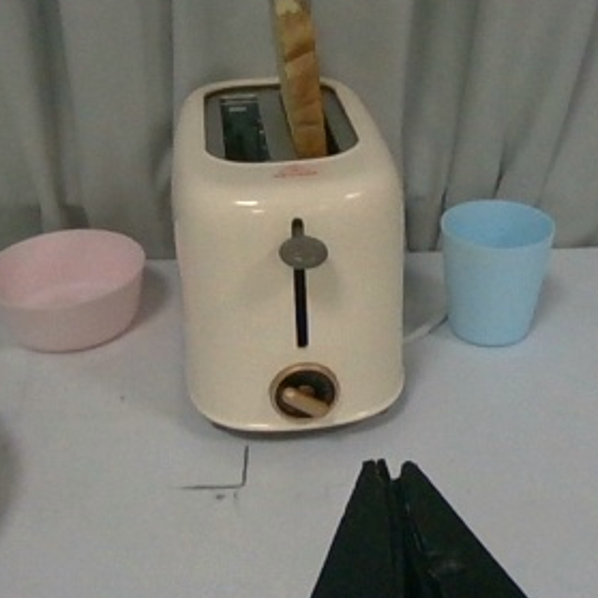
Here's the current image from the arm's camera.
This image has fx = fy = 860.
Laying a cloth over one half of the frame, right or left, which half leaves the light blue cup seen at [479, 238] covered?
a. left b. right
b
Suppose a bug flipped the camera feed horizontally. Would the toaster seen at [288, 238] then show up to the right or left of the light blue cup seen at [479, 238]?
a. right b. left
a
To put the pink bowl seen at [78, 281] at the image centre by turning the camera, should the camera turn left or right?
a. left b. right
a
